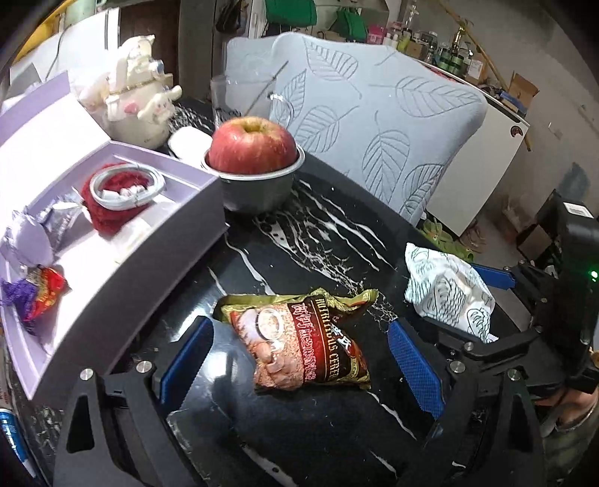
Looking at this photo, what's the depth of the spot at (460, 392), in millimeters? 52 millimeters.
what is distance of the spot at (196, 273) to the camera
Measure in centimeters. 17.3 centimeters.
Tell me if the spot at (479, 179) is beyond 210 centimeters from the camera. No.
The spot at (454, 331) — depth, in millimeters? 120 millimeters.
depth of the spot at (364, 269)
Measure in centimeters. 19.8 centimeters.
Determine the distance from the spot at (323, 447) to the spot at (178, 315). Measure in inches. 5.3 inches.
